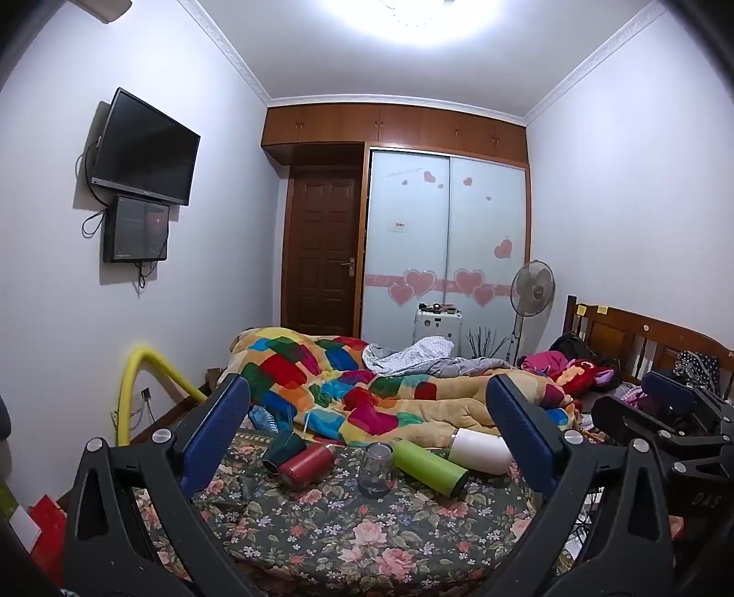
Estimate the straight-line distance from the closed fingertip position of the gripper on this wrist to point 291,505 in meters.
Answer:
0.461

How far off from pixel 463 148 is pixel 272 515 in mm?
2760

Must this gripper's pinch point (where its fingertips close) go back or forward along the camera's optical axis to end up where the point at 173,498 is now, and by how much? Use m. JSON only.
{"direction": "back", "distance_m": 0.090}

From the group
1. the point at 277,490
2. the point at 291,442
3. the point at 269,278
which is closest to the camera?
the point at 277,490

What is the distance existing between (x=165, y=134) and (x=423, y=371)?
171.6cm

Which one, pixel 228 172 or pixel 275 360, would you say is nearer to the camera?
pixel 275 360

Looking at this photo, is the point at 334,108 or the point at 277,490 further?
the point at 334,108

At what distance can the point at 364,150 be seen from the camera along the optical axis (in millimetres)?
2307

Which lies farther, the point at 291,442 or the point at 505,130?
the point at 505,130

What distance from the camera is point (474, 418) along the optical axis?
823 mm

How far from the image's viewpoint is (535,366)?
1401 mm

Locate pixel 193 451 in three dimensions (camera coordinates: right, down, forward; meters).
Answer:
(-0.053, 0.047, 0.063)

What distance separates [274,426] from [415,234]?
2.009 m

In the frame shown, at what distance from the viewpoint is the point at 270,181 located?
2708mm

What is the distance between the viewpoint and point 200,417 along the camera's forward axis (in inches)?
2.98

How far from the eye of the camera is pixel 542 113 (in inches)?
70.43

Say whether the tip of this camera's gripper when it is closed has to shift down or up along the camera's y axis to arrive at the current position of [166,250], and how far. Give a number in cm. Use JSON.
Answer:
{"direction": "up", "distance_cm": 27.3}

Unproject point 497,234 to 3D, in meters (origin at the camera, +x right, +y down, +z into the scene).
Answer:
(1.167, -0.554, 2.331)

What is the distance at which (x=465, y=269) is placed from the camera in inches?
93.97

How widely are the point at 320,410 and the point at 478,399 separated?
0.547 meters

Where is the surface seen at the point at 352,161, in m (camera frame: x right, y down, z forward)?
(-0.176, -1.448, 2.819)

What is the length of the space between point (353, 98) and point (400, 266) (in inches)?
66.23

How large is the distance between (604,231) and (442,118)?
1.763 m

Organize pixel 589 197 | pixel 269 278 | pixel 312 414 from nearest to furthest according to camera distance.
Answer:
pixel 312 414 < pixel 589 197 < pixel 269 278

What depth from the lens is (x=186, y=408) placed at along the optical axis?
1415mm

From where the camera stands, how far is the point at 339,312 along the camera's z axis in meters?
3.106

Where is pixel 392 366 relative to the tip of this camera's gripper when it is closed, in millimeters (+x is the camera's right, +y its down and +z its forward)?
(109, 288, 1133)
